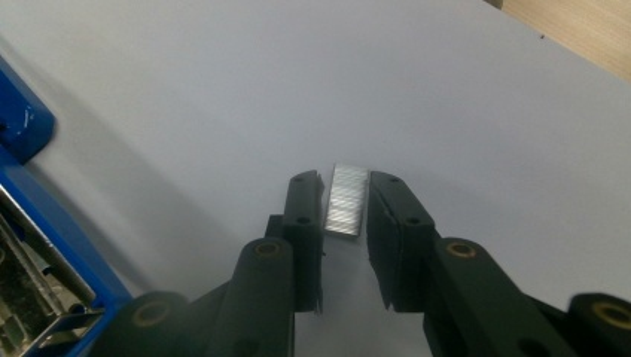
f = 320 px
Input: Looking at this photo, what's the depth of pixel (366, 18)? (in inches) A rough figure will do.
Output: 6 in
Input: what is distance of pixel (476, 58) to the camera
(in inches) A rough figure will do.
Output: 5 in
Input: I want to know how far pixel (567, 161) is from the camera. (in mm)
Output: 121 mm
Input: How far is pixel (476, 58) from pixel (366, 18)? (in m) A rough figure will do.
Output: 0.05 m
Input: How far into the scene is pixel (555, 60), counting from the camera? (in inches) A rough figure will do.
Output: 5 in
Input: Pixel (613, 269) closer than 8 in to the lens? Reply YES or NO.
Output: YES
